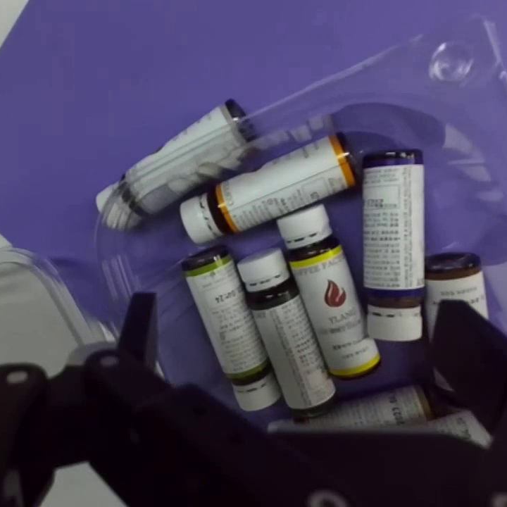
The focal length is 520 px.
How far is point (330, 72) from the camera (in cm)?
22.5
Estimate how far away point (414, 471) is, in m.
0.086
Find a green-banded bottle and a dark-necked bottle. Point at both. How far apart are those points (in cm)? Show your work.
Green-banded bottle: at (228, 316), depth ≈ 23.7 cm
Dark-necked bottle: at (293, 345), depth ≈ 23.2 cm
Offset across the image ≈ 3.2 cm
Depth offset = 23.7 - 23.2 = 0.5 cm
Total distance = √(offset across the image² + depth offset²) = √(3.2² + 0.5²) = 3.2 cm
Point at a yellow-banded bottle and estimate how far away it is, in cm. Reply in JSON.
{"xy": [329, 303], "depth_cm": 22.4}
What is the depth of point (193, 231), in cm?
23.5
